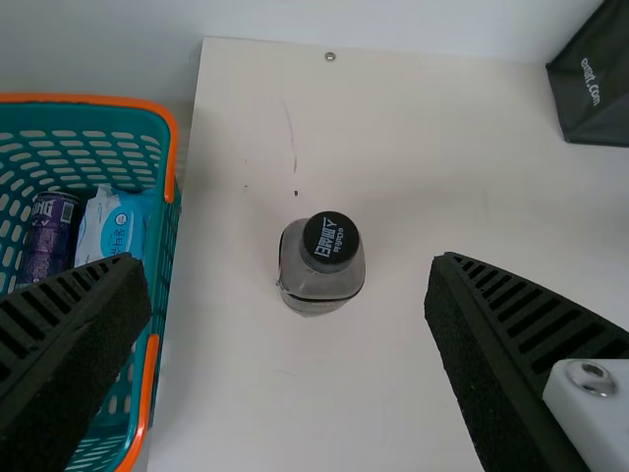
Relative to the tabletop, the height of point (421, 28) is 4 centimeters.
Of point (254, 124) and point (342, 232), point (342, 232) is higher.
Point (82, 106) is 4 centimeters above the tabletop.
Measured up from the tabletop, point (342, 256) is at 17 centimeters.
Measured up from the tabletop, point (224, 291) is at 0 centimeters.
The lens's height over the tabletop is 40 centimeters.
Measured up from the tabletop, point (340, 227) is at 17 centimeters.
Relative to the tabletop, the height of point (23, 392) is 32 centimeters.
